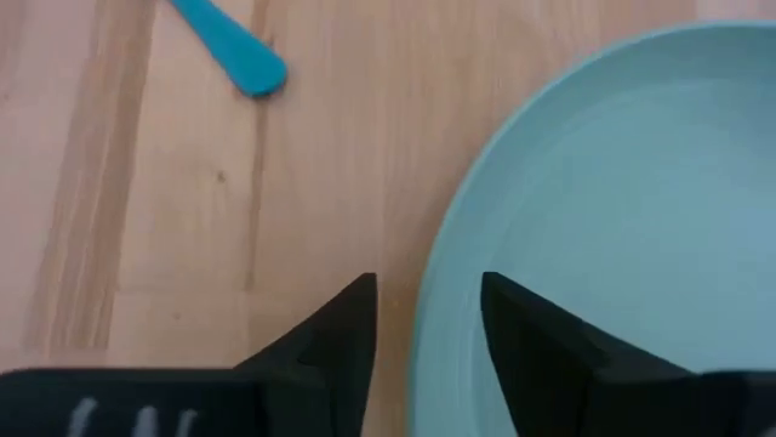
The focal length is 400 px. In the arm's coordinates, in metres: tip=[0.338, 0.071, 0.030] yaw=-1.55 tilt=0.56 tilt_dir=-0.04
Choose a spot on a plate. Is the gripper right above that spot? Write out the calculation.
Plate: pixel (612, 206)
Spot straight below the gripper: (423, 287)
Gap right in the picture ≈ 0.074 m
Gap up in the picture ≈ 0.030 m
Picture right, in the arm's axes = (cos(yaw), sin(yaw)) = (cos(-1.55), sin(-1.55)) = (0.021, -1.000)
Picture up, in the arm's axes = (-sin(yaw), cos(yaw)) = (1.000, 0.021)
Move = gap right · picture right + gap up · picture up = 0.074 · (0.021, -1.000) + 0.030 · (1.000, 0.021) = (0.032, -0.073) m
Goal = tip + move = (0.338, 0.071) + (0.032, -0.073) = (0.370, -0.002) m
Length of the move = √(0.032² + (-0.073)²) = 0.080 m
Lined up (within 0.02 m)? 0.080 ≥ 0.02, so no
